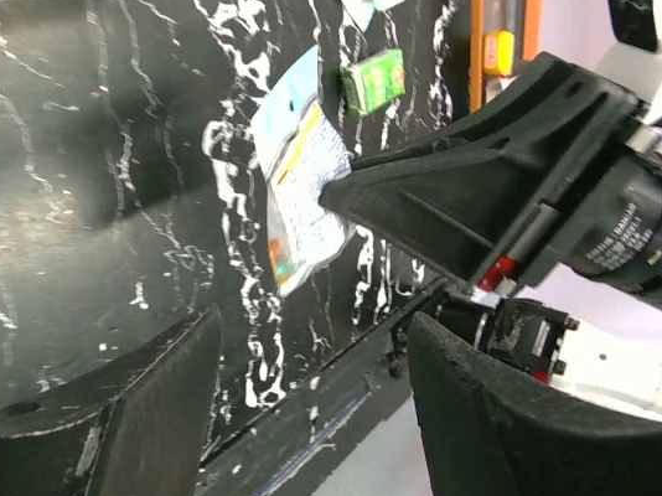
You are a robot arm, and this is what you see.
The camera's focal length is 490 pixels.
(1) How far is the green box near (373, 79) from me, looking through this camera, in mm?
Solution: approximately 352 millimeters
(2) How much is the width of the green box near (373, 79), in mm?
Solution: approximately 35 millimeters
